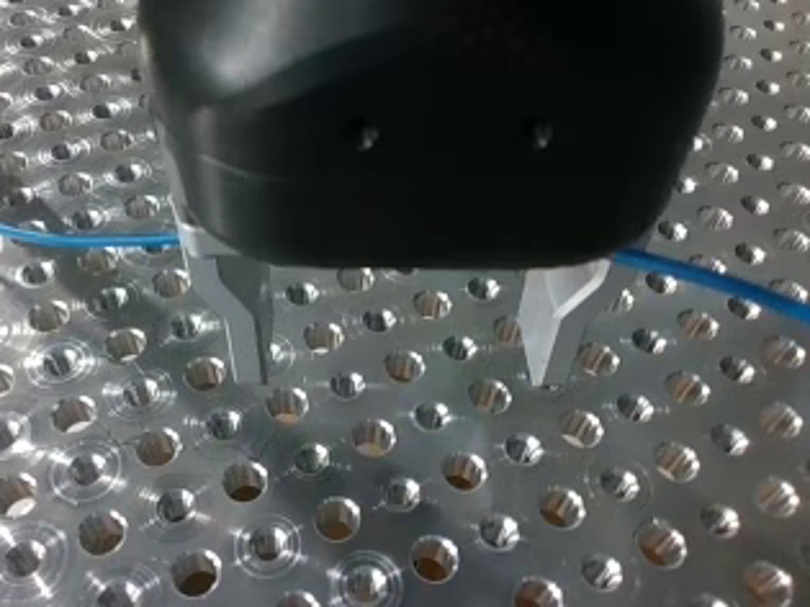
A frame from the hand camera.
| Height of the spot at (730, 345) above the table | 0.0 inches |
